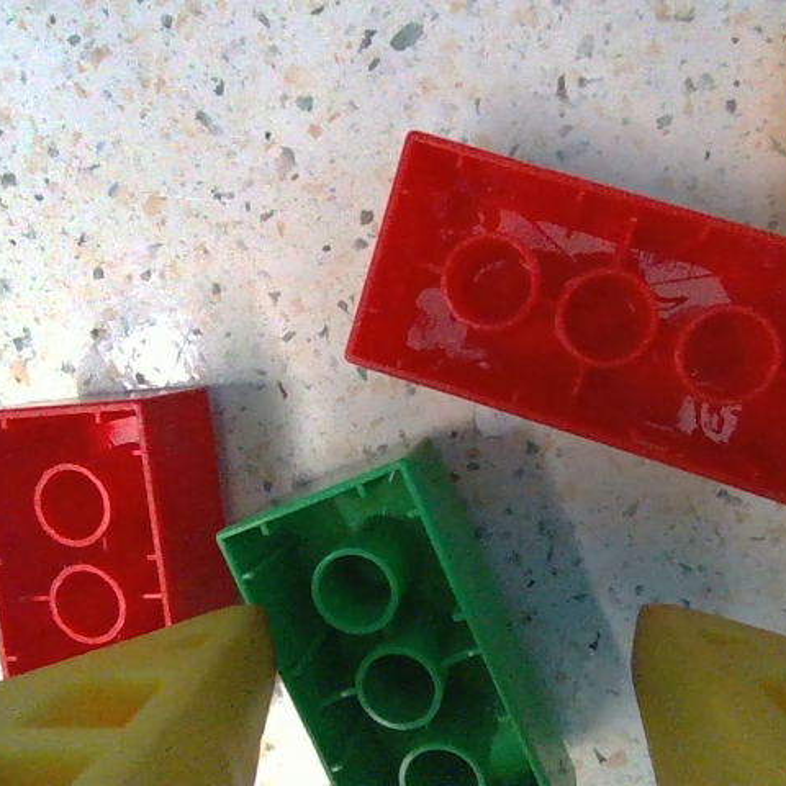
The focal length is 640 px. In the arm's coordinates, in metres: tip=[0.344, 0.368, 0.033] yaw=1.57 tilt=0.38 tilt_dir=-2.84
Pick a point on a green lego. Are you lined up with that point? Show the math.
Green lego: at (416, 691)
Going straight down, the gripper lands at: (452, 635)
Error right in the picture ≈ -0.006 m
Error up in the picture ≈ -0.011 m
Picture right, in the arm's axes = (cos(yaw), sin(yaw)) = (cos(1.57), sin(1.57)) = (0.001, 1.000)
Picture up, in the arm's axes = (-sin(yaw), cos(yaw)) = (-1.000, 0.001)
Move = error right × picture right + error up × picture up = -0.006 × (0.001, 1.000) + (-0.011) × (-1.000, 0.001) = (0.011, -0.006) m
Goal = tip + move = (0.344, 0.368) + (0.011, -0.006) = (0.355, 0.362) m
Distance to move = √(0.011² + (-0.006)²) = 0.013 m
Lined up (within 0.02 m)? 0.013 < 0.02, so yes
